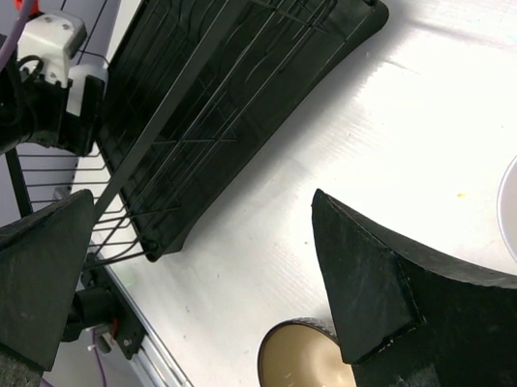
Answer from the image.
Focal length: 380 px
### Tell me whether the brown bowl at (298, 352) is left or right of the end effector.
right

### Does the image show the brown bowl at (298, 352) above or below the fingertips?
below

